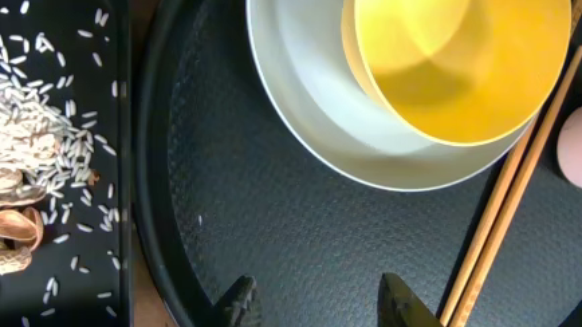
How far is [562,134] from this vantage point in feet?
0.896

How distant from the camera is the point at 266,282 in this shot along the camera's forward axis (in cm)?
24.4

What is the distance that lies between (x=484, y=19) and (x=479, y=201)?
0.112 metres

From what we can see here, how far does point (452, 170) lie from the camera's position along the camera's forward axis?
24.5cm

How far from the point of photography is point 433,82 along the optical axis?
241mm

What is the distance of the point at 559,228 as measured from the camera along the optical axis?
11.37 inches

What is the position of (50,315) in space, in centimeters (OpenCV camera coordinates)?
(-11.4, 7.2, 21.9)

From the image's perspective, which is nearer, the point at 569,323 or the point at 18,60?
the point at 18,60

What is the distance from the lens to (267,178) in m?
0.235

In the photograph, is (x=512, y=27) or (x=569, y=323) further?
(x=569, y=323)

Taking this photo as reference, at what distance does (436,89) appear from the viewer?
24.1cm

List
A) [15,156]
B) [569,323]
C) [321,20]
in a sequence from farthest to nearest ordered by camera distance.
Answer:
[569,323], [321,20], [15,156]

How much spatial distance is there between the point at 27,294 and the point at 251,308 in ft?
0.580

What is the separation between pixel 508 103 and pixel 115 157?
20.3 cm

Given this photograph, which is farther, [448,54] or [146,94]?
[448,54]

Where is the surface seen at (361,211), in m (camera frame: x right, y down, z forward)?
(0.041, 0.027, 0.251)

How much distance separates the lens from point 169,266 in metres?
0.218

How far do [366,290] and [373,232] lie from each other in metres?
0.035

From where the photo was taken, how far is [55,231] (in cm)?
21.4

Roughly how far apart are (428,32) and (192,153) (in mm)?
145

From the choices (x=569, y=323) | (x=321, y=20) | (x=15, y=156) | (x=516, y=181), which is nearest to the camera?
(x=15, y=156)

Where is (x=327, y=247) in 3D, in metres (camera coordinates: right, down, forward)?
(0.021, 0.047, 0.250)

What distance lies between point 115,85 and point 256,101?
67 mm
